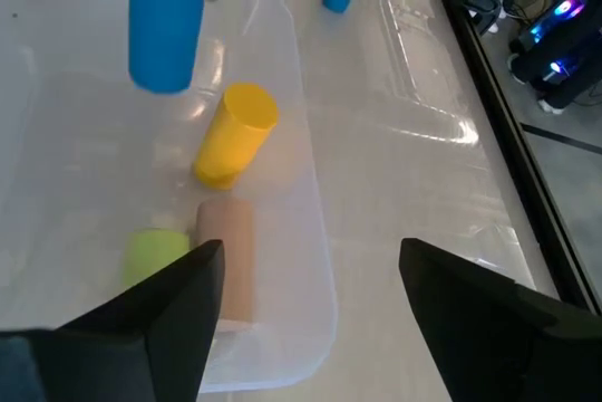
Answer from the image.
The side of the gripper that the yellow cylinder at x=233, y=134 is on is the left.
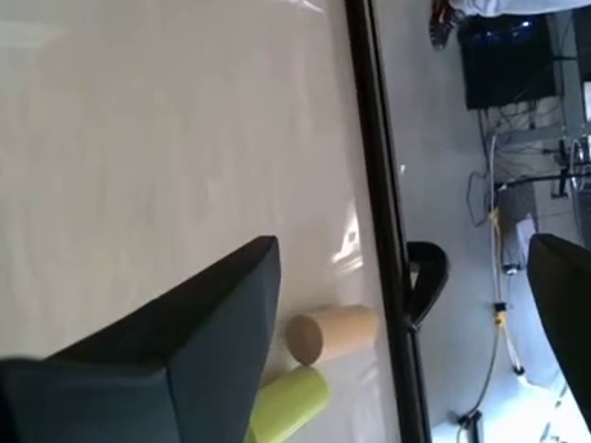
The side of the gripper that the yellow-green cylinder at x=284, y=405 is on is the left.
